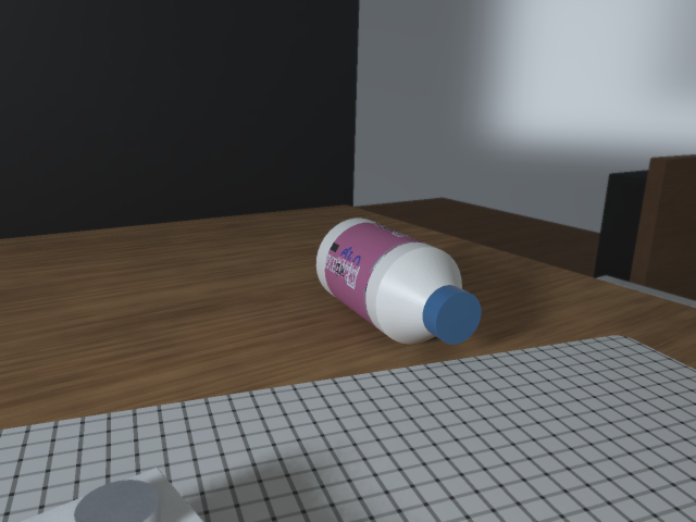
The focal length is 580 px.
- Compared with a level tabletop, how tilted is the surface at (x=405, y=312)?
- ~85 deg
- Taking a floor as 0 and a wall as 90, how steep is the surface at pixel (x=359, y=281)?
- ~78 deg
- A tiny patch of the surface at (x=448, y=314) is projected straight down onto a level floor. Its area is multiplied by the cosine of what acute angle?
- ~90 deg
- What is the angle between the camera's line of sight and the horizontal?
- ~16 deg
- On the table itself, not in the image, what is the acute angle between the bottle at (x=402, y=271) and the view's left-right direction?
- ~64 deg
